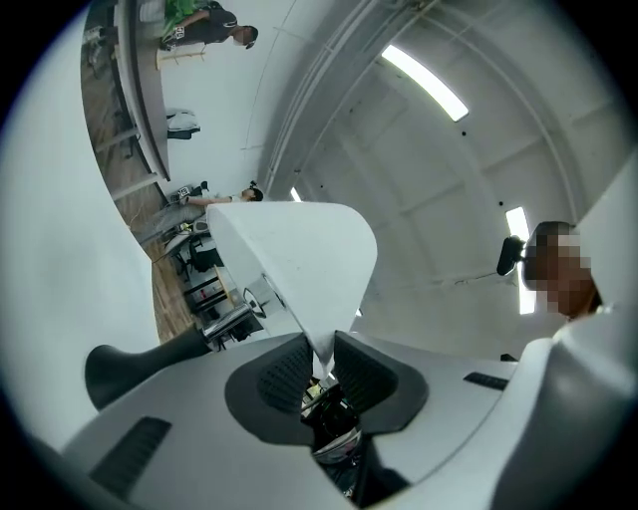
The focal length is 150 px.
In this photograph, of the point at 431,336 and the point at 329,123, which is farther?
the point at 431,336

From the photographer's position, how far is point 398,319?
11.946 ft

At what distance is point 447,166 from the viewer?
5.627ft

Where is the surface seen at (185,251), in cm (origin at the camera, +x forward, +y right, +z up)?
(265.6, -296.3, 10.5)

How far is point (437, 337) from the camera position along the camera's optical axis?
9.353 ft

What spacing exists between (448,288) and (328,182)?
3.672m

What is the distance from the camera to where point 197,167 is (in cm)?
246.5

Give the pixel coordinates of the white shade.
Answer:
(298, 262)

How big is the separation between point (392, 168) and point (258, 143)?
10.003 ft

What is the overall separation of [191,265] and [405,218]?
436.4 cm

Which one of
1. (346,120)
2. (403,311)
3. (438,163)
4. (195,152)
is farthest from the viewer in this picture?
(403,311)

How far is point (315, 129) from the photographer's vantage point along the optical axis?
283.9 centimetres

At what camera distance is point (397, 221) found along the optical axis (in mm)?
2791

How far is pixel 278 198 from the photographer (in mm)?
4577

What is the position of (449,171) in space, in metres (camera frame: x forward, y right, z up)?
(1.724, 1.960, 1.301)

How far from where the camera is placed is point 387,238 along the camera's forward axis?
311.7 cm

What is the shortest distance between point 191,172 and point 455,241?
5375 mm

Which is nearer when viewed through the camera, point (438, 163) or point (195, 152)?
point (438, 163)
